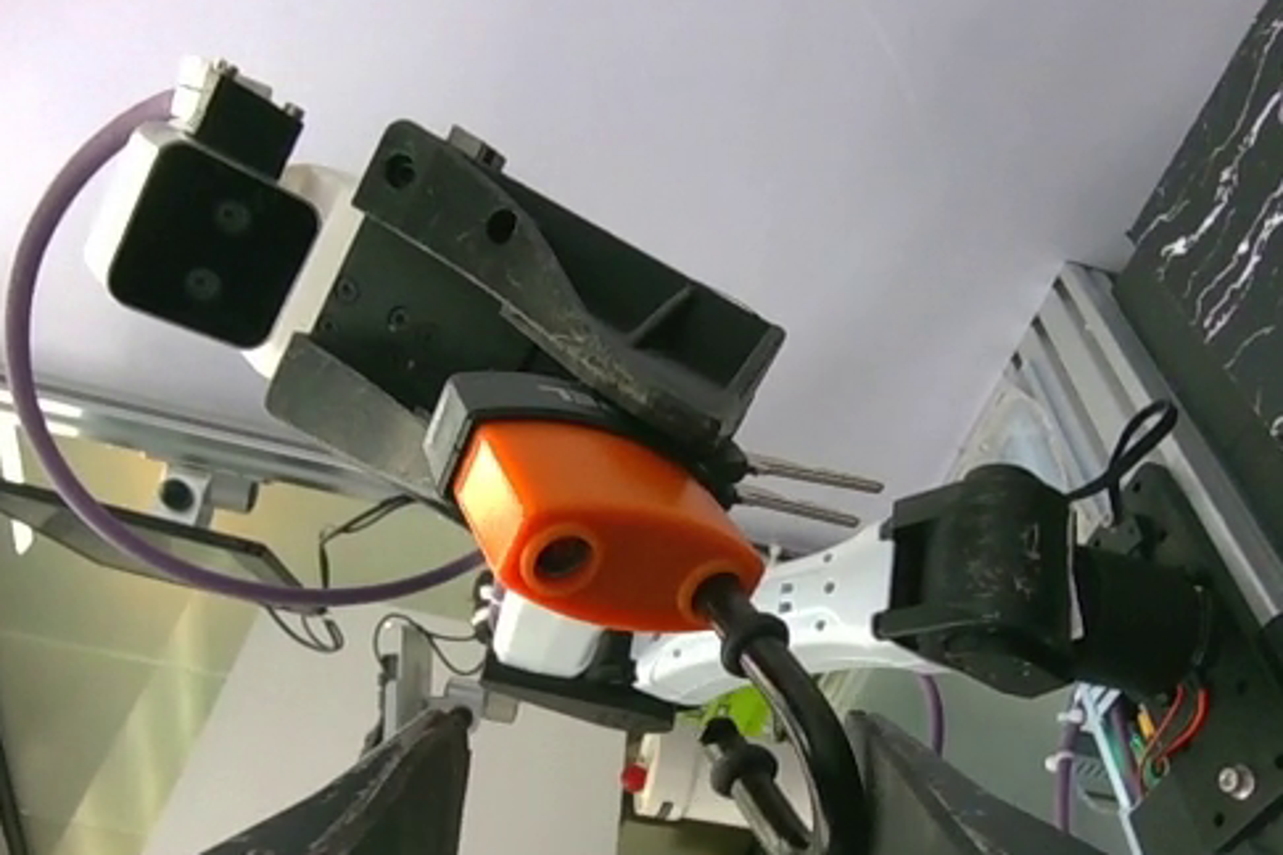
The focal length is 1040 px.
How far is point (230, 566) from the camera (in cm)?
71.8
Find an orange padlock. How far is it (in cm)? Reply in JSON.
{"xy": [597, 529], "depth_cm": 13.9}
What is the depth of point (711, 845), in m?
3.37
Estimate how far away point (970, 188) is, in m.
0.65
